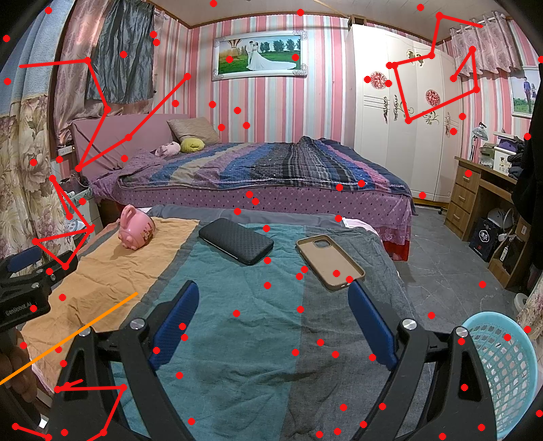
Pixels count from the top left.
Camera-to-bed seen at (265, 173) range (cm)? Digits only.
100.5
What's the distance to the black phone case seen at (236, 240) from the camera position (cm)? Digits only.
41.1
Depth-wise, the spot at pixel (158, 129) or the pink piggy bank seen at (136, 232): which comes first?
pink piggy bank seen at (136, 232)
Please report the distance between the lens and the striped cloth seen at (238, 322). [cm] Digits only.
25.0
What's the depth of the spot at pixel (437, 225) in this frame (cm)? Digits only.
164.4
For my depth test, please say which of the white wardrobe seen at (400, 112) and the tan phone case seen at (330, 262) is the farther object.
white wardrobe
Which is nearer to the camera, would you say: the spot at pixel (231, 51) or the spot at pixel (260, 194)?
spot at pixel (260, 194)
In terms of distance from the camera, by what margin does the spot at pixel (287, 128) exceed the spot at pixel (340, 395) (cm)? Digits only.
248.5
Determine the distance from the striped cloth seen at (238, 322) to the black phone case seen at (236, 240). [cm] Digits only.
19.0
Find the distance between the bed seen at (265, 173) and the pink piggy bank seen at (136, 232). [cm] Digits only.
72.4
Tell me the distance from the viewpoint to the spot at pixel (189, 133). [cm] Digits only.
229.3
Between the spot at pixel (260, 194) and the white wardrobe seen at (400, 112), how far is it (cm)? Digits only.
201.3
